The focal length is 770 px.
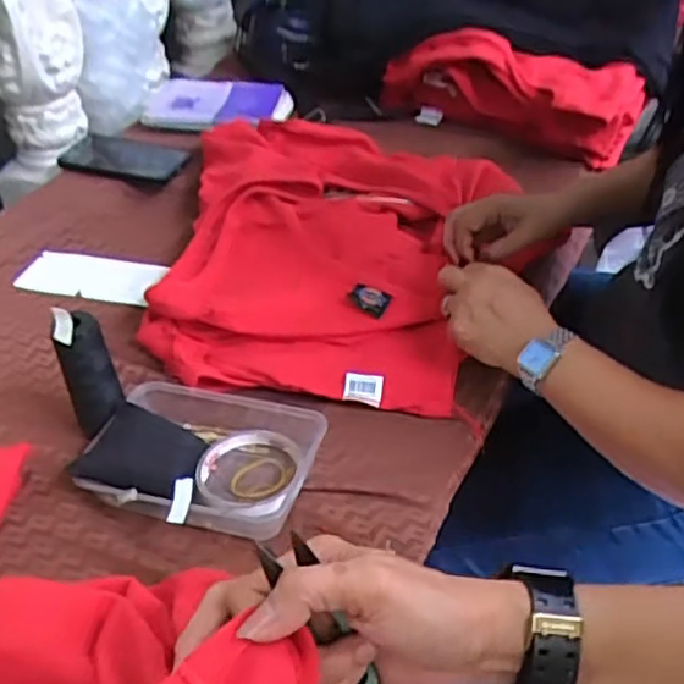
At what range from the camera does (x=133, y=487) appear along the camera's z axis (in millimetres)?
564

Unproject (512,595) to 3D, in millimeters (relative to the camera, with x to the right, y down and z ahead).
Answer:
(79, 117, 349)

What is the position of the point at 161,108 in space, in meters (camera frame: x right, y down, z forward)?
(-0.252, -0.327, 1.094)

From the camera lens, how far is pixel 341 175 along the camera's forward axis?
93.0 centimetres

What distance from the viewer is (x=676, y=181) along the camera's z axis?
2.322ft

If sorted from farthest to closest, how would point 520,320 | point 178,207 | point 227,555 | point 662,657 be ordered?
point 178,207 > point 520,320 > point 227,555 > point 662,657

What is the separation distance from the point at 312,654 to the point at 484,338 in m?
0.371

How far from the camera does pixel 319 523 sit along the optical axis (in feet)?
1.907

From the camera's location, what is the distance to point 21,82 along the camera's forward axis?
0.966 meters

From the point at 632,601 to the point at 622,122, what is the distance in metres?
0.784

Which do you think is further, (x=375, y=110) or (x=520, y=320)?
(x=375, y=110)

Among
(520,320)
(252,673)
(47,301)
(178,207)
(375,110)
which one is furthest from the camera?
(375,110)

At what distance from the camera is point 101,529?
0.580 m

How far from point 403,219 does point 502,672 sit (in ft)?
1.982

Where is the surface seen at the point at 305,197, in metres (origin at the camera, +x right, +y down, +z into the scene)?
(-0.040, -0.161, 0.864)

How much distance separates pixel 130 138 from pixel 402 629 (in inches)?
35.32

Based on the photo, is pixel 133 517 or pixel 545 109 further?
pixel 545 109

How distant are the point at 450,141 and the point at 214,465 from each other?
2.123 feet

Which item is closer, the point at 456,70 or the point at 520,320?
the point at 520,320

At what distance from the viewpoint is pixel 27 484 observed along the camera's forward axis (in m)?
0.626

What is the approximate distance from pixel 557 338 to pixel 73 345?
1.244ft

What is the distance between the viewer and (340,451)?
637 mm

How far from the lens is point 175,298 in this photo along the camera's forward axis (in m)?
0.732
